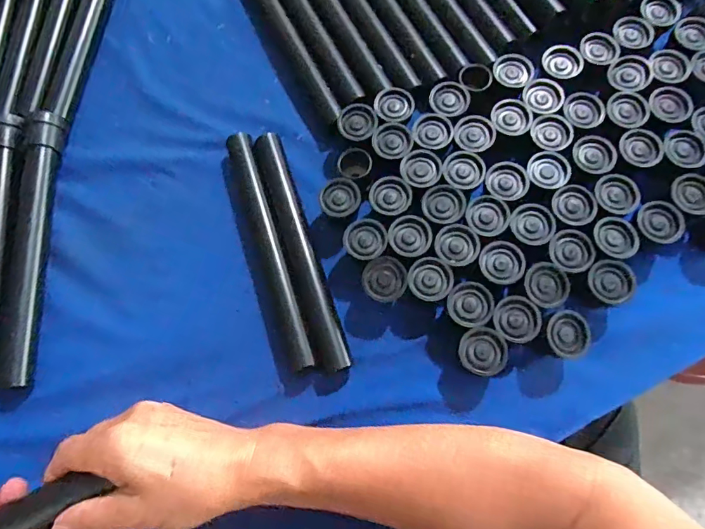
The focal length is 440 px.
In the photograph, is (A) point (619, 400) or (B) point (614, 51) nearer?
(A) point (619, 400)

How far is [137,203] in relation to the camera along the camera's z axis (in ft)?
1.395

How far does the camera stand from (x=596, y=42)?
0.402m

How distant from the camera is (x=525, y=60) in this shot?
0.404 meters

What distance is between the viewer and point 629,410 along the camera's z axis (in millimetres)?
427

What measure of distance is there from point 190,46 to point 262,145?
15.7 centimetres

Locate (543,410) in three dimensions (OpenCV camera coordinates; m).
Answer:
(0.149, 0.114, 0.347)

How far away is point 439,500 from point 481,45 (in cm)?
38.4

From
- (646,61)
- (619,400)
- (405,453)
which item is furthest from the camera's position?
(646,61)

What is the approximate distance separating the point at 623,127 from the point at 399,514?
35.5cm

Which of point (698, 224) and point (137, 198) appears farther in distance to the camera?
point (137, 198)

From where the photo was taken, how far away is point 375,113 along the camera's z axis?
0.394 meters

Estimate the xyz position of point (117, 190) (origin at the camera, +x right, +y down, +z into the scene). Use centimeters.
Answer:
(-22.5, -7.1, 42.8)

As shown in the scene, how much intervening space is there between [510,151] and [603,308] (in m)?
0.150

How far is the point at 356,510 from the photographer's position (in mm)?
278

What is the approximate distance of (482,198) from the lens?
0.368 meters

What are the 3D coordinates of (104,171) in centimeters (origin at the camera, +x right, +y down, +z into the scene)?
(-24.1, -9.0, 43.2)

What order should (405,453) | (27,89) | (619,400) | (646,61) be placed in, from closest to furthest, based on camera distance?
(405,453) → (619,400) → (646,61) → (27,89)

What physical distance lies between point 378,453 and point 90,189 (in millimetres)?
357

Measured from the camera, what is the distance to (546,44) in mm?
406

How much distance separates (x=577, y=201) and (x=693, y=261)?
11.5 centimetres

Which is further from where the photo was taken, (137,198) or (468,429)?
(137,198)

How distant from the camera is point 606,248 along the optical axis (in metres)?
0.347
